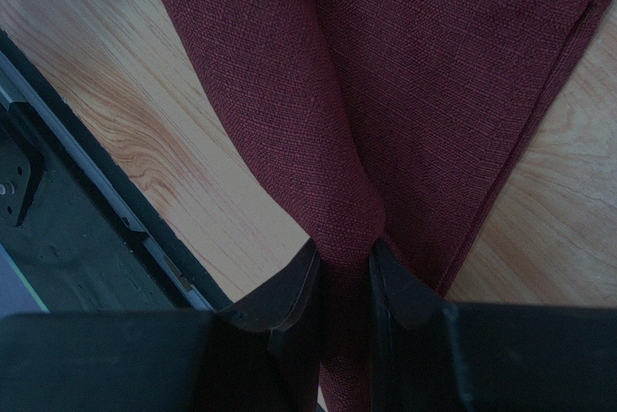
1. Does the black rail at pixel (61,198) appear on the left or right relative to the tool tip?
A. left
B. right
A
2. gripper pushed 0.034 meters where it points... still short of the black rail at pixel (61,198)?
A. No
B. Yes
B
